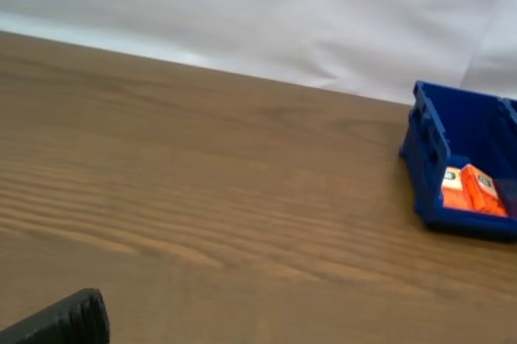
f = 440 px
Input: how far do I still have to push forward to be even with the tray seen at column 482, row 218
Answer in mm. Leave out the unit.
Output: 254
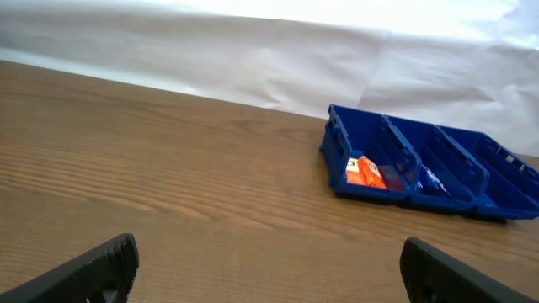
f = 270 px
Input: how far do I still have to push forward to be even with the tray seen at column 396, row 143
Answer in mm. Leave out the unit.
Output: 318
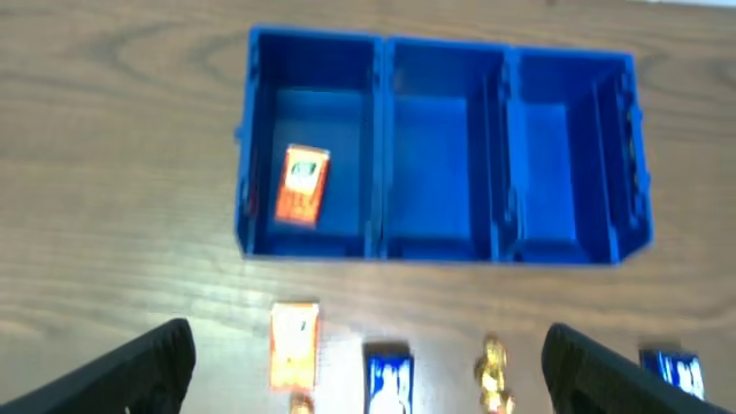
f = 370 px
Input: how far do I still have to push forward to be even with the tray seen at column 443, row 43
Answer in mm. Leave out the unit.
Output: 236
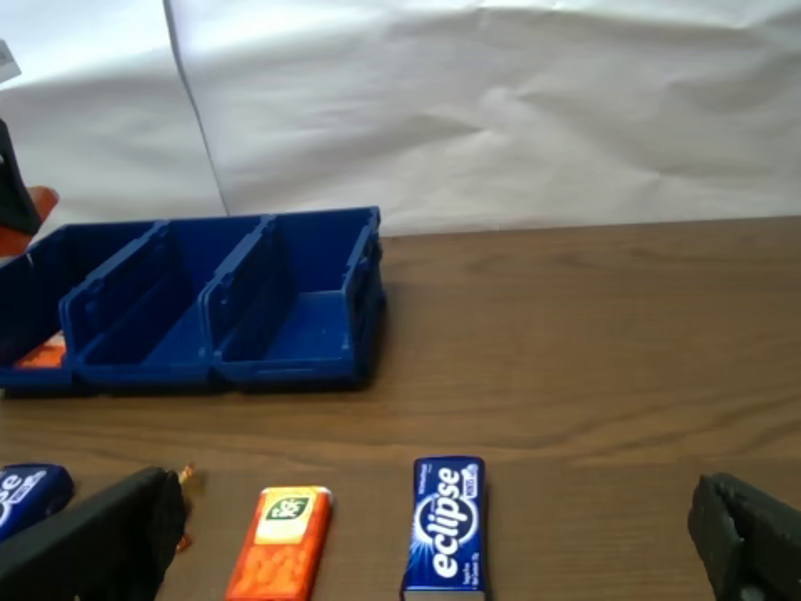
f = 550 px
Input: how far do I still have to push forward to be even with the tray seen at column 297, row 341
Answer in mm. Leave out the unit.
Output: 304
